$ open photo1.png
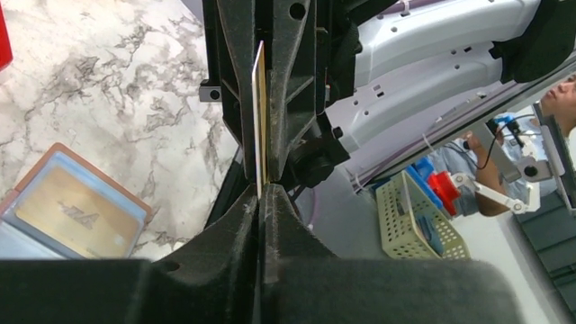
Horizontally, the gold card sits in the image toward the left.
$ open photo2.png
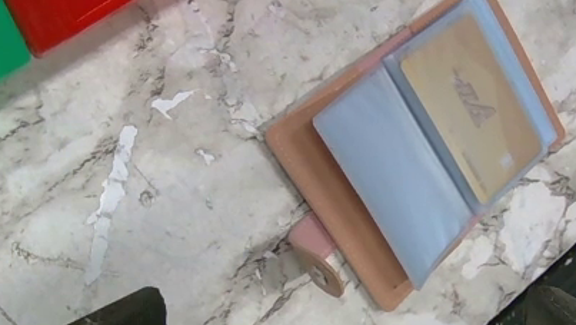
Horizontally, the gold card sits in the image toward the right.
